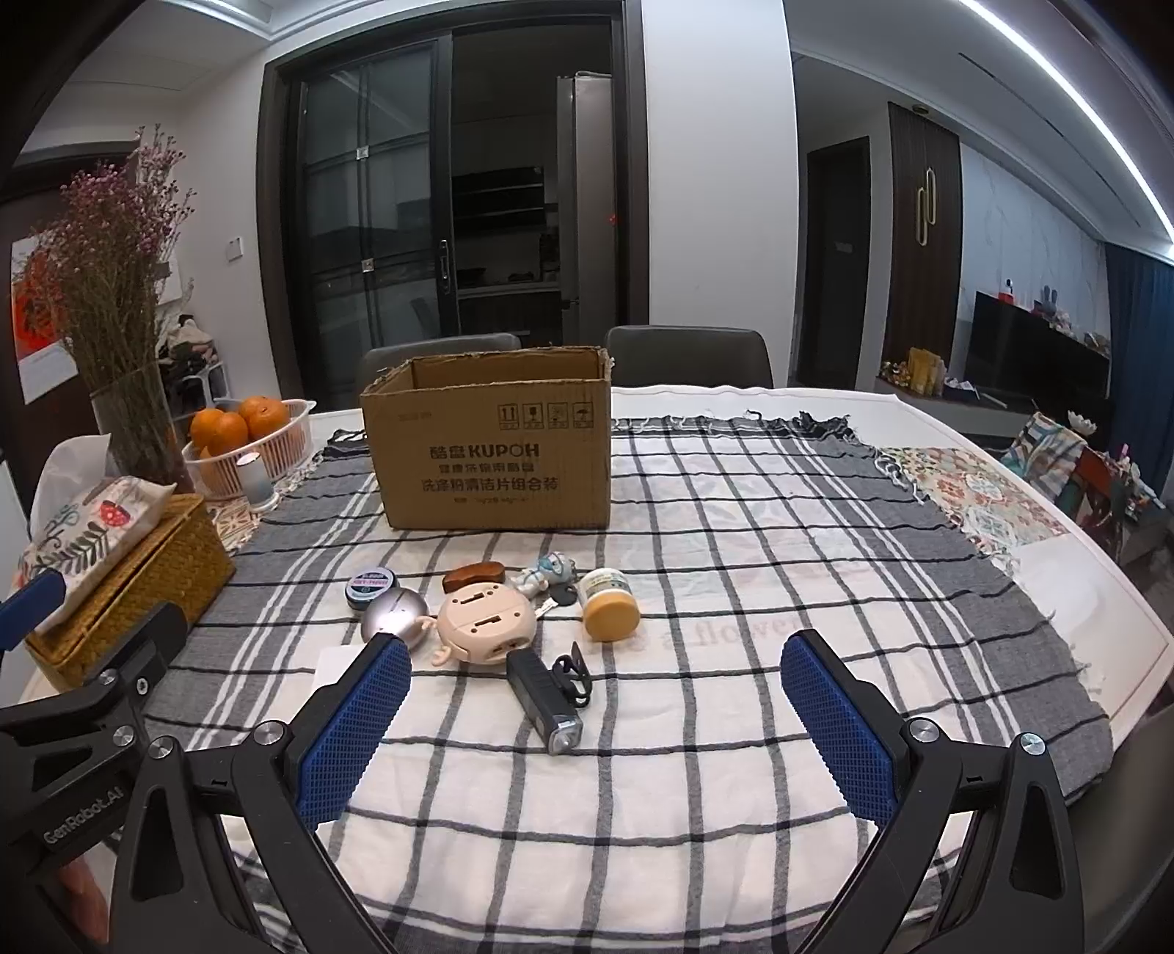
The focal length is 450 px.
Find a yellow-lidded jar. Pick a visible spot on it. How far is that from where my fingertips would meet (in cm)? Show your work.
Where the fingertips would meet: at (597, 630), depth ≈ 12.9 cm
Yellow-lidded jar: at (609, 604), depth ≈ 30.4 cm
Forward = object depth - fingertip depth = 30.4 - 12.9 = 17.5 cm
Right of the fingertips ≈ 0.9 cm
Down from the fingertips ≈ 3.1 cm
Distance = √(forward² + right² + down²) = √(17.5² + 0.9² + 3.1²) = 17.8 cm
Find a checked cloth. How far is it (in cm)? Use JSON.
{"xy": [695, 823], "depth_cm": 19.8}
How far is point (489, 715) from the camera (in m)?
0.27
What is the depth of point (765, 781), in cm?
21.5
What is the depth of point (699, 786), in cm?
21.8
